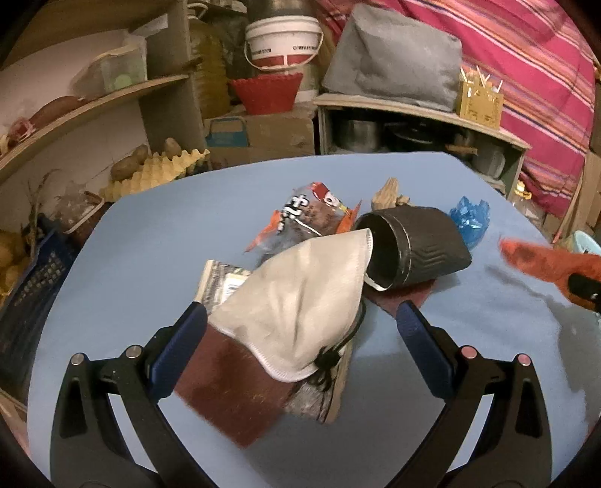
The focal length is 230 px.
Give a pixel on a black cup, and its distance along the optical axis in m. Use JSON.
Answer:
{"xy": [417, 252], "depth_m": 0.132}

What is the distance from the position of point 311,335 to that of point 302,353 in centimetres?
1.2

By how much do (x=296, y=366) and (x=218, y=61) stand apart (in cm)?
94.8

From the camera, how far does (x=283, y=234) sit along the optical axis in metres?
0.18

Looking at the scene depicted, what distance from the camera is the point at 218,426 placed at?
95mm

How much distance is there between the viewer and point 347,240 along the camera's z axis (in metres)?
0.13

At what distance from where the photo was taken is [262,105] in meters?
0.61

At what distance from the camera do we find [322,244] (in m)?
0.14

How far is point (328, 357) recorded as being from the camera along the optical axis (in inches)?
4.50

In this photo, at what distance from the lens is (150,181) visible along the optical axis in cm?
51.4

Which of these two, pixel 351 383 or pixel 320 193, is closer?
pixel 351 383

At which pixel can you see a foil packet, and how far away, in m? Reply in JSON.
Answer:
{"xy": [301, 218], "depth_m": 0.173}

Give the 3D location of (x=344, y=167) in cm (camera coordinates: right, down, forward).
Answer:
(6.9, -11.2, 35.1)

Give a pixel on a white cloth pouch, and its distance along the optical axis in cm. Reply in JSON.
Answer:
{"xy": [301, 308], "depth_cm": 12.7}

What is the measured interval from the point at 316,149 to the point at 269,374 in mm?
714

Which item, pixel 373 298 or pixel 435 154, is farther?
pixel 435 154

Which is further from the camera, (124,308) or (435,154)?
(435,154)

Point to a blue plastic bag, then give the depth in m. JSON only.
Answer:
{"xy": [470, 218], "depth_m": 0.175}

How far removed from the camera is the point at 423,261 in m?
0.13

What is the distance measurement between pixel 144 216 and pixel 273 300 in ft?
0.92

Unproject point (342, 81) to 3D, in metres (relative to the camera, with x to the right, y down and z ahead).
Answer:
(0.159, -0.591, 0.717)
